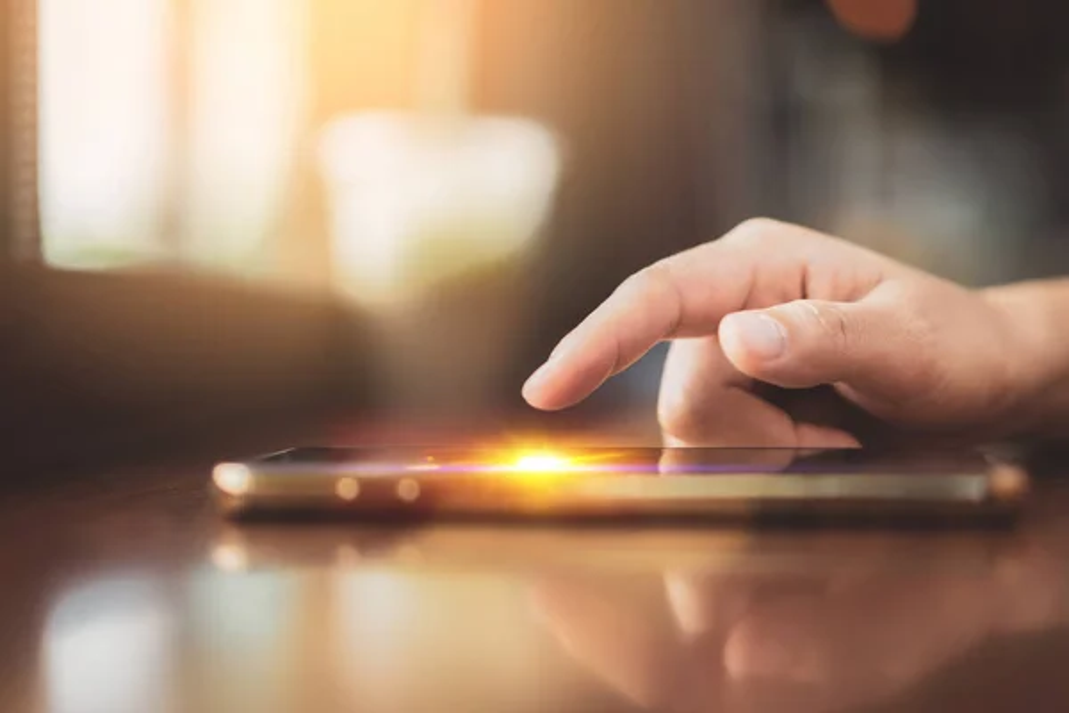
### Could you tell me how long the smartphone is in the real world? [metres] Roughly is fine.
0.15m

